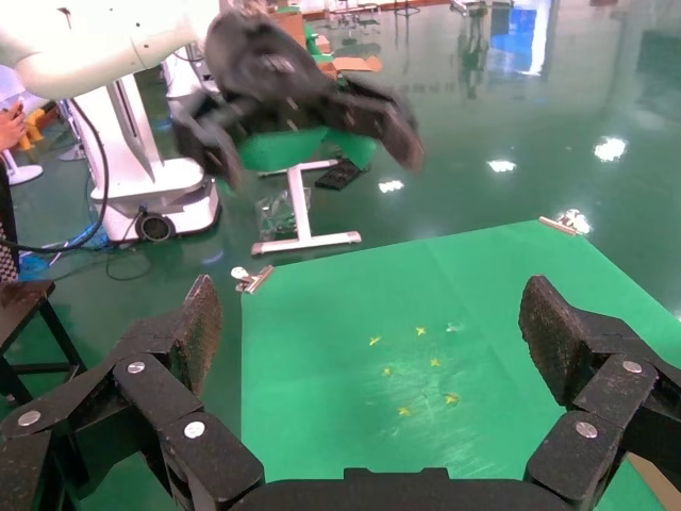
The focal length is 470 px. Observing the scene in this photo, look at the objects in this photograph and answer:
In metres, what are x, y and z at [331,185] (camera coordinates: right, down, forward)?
(-0.048, -0.364, 2.436)

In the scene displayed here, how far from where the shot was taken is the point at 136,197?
216.1cm

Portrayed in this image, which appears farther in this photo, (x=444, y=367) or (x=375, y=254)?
(x=375, y=254)

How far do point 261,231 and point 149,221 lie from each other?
1.754ft

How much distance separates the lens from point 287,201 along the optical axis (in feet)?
8.116

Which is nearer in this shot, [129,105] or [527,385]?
[527,385]

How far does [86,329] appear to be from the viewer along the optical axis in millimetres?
1795

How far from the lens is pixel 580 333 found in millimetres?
113

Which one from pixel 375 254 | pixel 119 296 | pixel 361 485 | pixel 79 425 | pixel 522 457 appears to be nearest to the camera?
pixel 361 485

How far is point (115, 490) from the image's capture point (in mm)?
1302

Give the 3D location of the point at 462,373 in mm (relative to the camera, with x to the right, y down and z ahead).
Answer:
(157, 152, 596)

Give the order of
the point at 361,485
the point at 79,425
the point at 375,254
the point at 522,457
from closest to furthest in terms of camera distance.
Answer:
the point at 361,485
the point at 79,425
the point at 522,457
the point at 375,254

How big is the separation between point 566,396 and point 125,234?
240.7 cm

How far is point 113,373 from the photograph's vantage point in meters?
0.097

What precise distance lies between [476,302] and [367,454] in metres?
0.312

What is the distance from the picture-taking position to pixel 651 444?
95 millimetres

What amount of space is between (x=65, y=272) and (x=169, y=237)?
488 mm

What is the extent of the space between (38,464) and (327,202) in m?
2.283

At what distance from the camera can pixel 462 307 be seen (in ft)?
2.316

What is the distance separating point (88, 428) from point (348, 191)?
7.659 feet

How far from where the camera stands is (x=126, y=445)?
98mm

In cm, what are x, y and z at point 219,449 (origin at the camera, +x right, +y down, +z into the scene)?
(-2.0, 3.2, 7.6)

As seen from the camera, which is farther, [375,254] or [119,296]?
[119,296]
